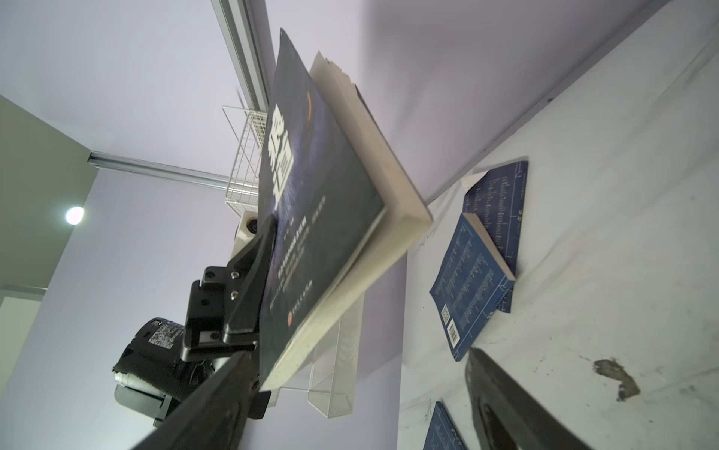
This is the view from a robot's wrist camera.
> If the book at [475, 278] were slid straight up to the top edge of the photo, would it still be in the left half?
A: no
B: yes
A
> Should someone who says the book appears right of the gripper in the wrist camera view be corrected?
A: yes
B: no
B
